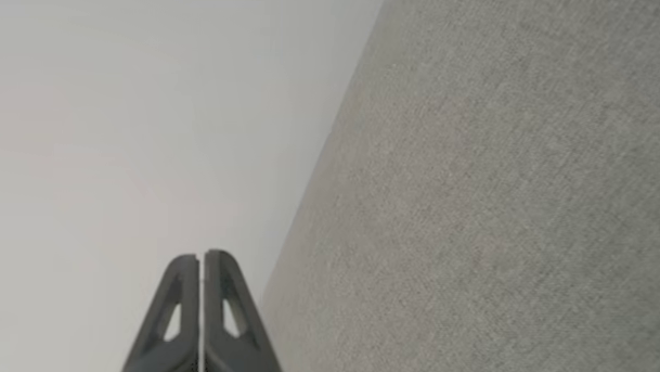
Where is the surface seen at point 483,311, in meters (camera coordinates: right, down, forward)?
(0.057, 0.048, 0.228)

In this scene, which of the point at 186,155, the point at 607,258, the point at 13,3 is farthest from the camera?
the point at 186,155

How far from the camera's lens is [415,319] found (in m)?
0.265

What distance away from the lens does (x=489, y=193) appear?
239 mm

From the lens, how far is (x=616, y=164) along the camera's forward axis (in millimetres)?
192

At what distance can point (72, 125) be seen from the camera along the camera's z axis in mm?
526

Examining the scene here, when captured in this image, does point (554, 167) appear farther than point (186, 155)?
No

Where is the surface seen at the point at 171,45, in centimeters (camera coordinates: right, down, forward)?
(-16.3, -14.9, 54.0)

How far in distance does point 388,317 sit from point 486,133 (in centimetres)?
10.1

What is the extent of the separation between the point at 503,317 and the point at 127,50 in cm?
44.6

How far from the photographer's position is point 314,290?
378 mm

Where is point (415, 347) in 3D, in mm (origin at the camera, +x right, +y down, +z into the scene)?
(37, 73, 261)

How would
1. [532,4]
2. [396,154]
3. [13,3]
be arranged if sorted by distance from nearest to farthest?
1. [532,4]
2. [396,154]
3. [13,3]

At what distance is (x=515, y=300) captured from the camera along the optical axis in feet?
0.709

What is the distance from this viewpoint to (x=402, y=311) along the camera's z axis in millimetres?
275

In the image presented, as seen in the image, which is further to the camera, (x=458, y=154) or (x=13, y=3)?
(x=13, y=3)

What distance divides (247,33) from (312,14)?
0.070 m

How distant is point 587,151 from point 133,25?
448 mm

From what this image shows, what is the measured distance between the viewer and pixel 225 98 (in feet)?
1.903

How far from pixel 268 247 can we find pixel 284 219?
0.150 feet

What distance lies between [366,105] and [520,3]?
13.8 centimetres

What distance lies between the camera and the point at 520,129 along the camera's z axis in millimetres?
232

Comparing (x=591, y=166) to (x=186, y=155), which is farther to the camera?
(x=186, y=155)
